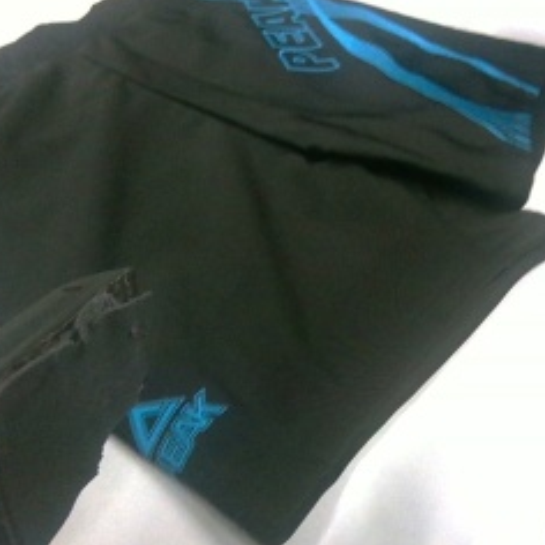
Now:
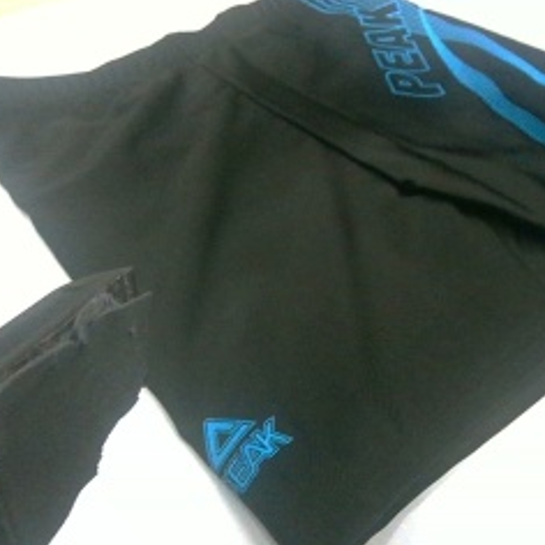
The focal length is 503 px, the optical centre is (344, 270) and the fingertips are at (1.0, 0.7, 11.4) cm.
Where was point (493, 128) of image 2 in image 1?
[391, 93]
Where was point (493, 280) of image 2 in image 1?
[410, 232]
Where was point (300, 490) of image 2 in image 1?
[241, 458]
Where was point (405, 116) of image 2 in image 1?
[303, 89]
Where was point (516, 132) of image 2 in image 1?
[414, 95]
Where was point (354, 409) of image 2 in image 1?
[286, 369]
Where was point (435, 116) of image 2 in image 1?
[333, 87]
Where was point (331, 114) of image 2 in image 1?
[227, 93]
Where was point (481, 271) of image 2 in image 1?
[398, 224]
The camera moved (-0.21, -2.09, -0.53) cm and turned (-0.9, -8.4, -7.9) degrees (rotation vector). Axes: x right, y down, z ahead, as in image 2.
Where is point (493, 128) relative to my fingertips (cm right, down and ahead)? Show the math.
Match in image 1: (391, 93)
Lens distortion: small
With the camera's turn undone = (391, 93) rotated by (0.9, 8.4, 7.9) degrees = (493, 92)
Shift in y = 92 - 128 = -36 px
Pixels from centre = 92 - 270 = -178 px
Depth = (focal length * move down - pixels from centre * move ahead) / shift = (503 * (-2.09) - (-178) * (-0.53)) / (-36) = (-1051.27 - 94.34) / (-36) = -1145.61 / (-36) = 31.8 cm
Right of the camera = (x - centre x) * depth / focal length = (493 - 344) * 31.8 / 503 = 9.4 cm
Down from the camera = (y - centre y) * depth / focal length = (128 - 270) * 31.8 / 503 = -9.0 cm
From the fingertips = (right, down, depth) - fingertips = (9.4, -9.0, 31.8) - (1.0, 0.7, 11.4) = (8.4, -9.7, 20.4) cm
Is that point where the fingertips would close? no
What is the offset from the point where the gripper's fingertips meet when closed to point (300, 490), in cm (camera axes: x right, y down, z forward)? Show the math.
Match in image 1: (241, 458)
Lens distortion: small
With the camera's turn undone = (241, 458) rotated by (0.9, 8.4, 7.9) degrees = (293, 435)
Shift in y = 435 - 490 = -55 px
Pixels from centre = 435 - 270 = 165 px
Depth = (focal length * move down - pixels from centre * move ahead) / shift = (503 * (-2.09) - 165 * (-0.53)) / (-55) = (-1051.27 - (-87.45)) / (-55) = -963.82 / (-55) = 17.5 cm
Right of the camera = (x - centre x) * depth / focal length = (300 - 344) * 17.5 / 503 = -1.5 cm
Down from the camera = (y - centre y) * depth / focal length = (490 - 270) * 17.5 / 503 = 7.7 cm
From the fingertips = (right, down, depth) - fingertips = (-1.5, 7.7, 17.5) - (1.0, 0.7, 11.4) = (-2.5, 7.0, 6.1) cm
Is that point where the fingertips would close? no
